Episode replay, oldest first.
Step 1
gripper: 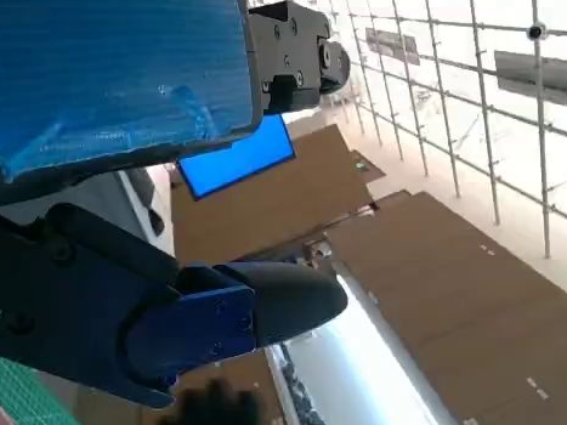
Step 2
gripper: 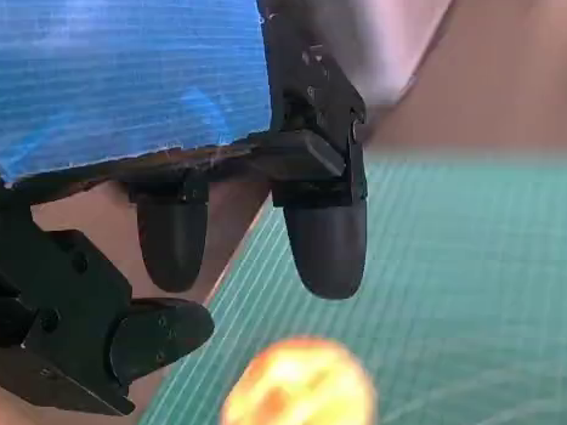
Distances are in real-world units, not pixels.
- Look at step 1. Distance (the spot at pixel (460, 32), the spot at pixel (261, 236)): 7ft
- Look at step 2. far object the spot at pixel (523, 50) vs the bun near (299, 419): the spot at pixel (523, 50)
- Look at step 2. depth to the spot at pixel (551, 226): 1ft
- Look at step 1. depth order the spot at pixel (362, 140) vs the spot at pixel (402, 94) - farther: the spot at pixel (362, 140)
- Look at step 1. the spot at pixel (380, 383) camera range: 9ft
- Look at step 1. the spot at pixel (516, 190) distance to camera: 11ft
